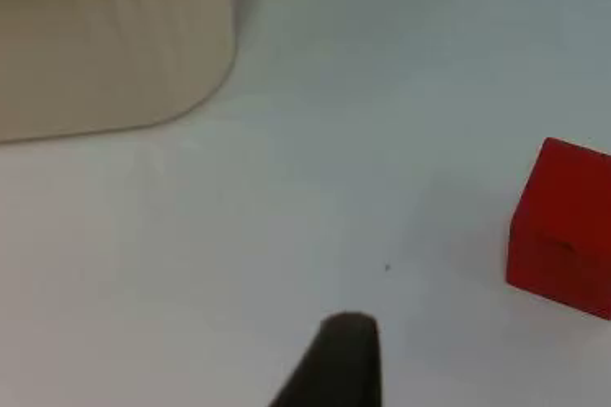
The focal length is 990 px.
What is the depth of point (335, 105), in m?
0.50
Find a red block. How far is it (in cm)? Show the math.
Position in the image: (580, 229)
Opposite edges: (553, 300), (599, 153)
Apparent span = sqrt((599 - 553)^2 + (300 - 153)^2) = 154 px
Actual span ≈ 6.5 cm
Distance from the camera = focal length * actual span / apparent span = 990 * 6.5 / 154 = 41.8 cm
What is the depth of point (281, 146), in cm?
48.4
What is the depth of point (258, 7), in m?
0.55
